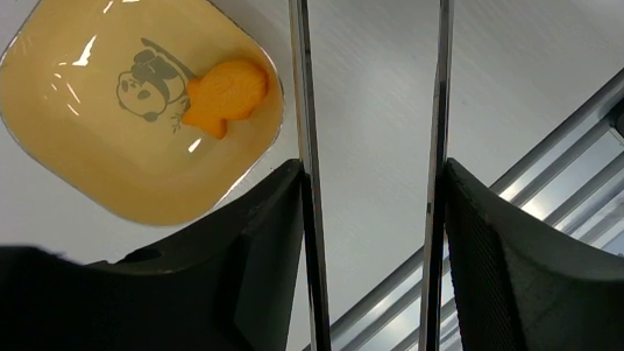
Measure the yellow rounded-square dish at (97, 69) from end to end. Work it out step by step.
Actual size ≈ 14.6 cm
Endpoints: (36, 8), (239, 178)
Size in pixels = √((239 - 36)² + (178 - 8)²) = 265 px
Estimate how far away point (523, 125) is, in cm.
30.9
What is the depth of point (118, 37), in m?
0.28
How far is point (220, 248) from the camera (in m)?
0.08
